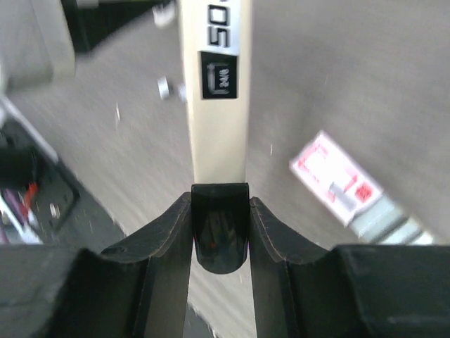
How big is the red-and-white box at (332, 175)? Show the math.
Actual size ≈ 6.8 cm
Opposite edges: (304, 147), (366, 209)
Size in the image = √((366 − 304)² + (209 − 147)²) = 88 px
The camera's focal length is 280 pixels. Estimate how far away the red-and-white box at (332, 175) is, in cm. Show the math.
Depth = focal length × actual size / size in the image = 280 × 6.8 / 88 = 21.6 cm
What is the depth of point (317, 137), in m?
0.231
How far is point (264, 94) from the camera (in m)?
0.264
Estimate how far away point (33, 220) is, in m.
0.373
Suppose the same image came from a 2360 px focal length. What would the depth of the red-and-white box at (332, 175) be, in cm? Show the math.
Depth = focal length × actual size / size in the image = 2360 × 6.8 / 88 = 182.4 cm
